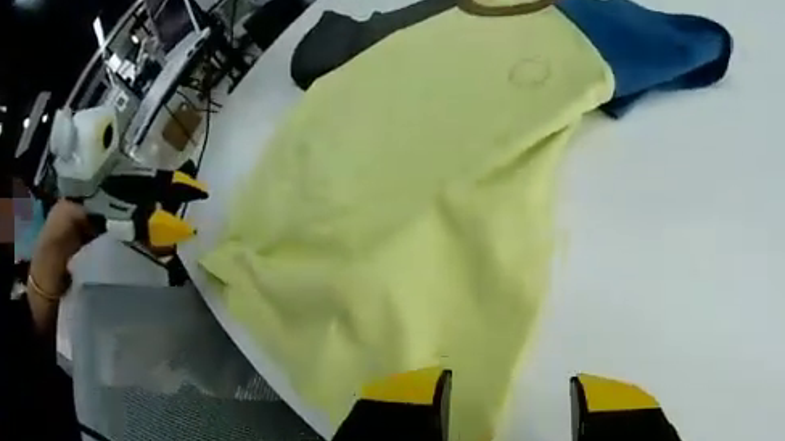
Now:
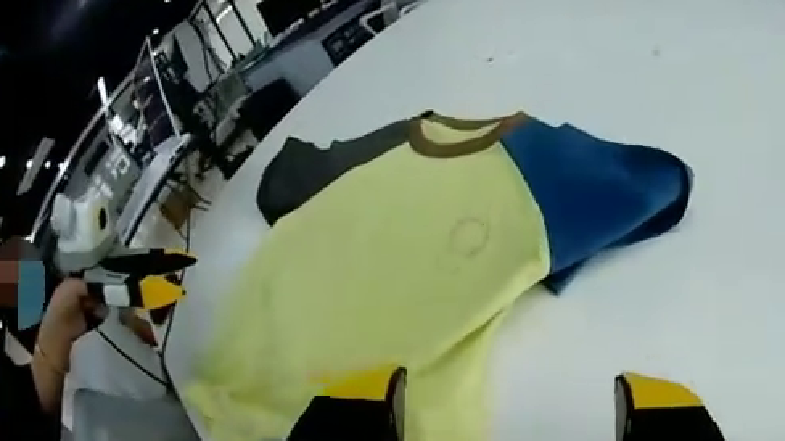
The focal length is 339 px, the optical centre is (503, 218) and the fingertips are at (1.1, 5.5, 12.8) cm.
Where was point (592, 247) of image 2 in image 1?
[649, 82]
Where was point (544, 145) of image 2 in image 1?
[597, 9]
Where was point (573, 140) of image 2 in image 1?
[624, 8]
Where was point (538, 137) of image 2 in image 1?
[590, 4]
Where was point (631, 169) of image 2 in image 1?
[680, 29]
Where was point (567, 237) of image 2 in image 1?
[625, 73]
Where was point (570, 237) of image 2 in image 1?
[628, 73]
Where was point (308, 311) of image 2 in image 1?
[351, 150]
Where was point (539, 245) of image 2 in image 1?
[604, 70]
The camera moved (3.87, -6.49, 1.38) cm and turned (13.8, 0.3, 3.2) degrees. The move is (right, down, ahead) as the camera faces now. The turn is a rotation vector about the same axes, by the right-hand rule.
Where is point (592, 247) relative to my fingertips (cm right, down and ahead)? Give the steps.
Match in image 1: (649, 82)
Lens distortion: too large to triangulate
Estimated depth: about 20.4 cm
Right of the camera: about 5.5 cm
Down from the camera: about 1.7 cm
Offset = (right, down, depth) - fingertips = (5.5, 1.7, 20.4) - (1.1, 5.5, 12.8) = (4.4, -3.8, 7.6) cm
Between the fingers? no
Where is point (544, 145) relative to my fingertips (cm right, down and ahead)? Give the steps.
Match in image 1: (597, 9)
Lens distortion: too large to triangulate
Estimated depth: about 27.7 cm
Right of the camera = (x - centre x) * depth / focal length = (544 - 503) * 27.7 / 339 = 3.4 cm
Down from the camera = (y - centre y) * depth / focal length = (145 - 218) * 27.7 / 339 = -6.0 cm
Offset = (right, down, depth) - fingertips = (3.4, -6.0, 27.7) - (1.1, 5.5, 12.8) = (2.3, -11.5, 14.9) cm
Between the fingers? no
